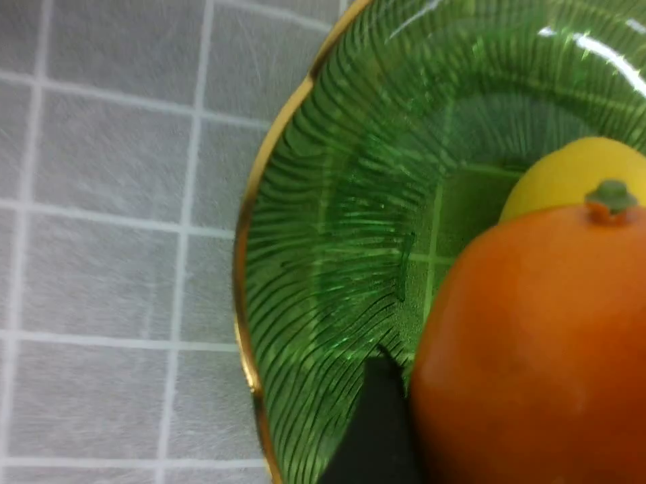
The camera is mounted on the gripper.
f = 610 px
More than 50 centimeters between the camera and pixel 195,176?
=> no
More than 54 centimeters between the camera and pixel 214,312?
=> no
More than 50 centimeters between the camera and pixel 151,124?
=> no
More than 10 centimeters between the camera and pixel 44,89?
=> yes
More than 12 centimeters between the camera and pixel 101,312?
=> yes
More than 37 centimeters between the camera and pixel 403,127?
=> no
